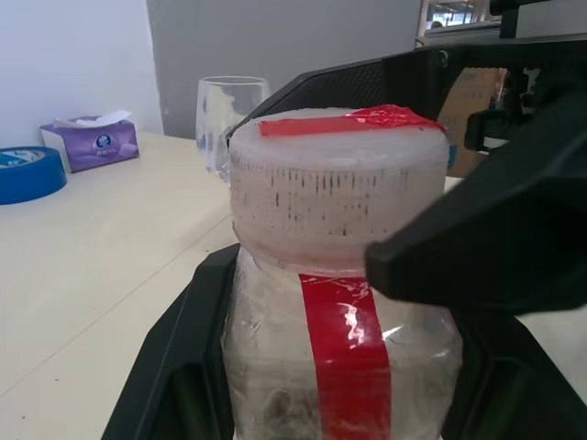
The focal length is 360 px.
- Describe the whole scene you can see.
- My black gripper fingers are around a clear container with a ridged white cap, which has red strips on its cap and body. Behind it on a pale tabletop are a clear glass, a purple tissue pack and a roll of blue tape. White and grey surfaces rise behind the table, with some blurry clutter at the upper right.
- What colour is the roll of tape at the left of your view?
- The roll of tape is blue.
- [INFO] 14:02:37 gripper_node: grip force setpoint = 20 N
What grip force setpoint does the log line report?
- 20 N
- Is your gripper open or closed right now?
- My gripper is partly open, with its black fingers spread around a capped container.
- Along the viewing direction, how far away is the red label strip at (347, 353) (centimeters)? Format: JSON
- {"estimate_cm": 5.7}
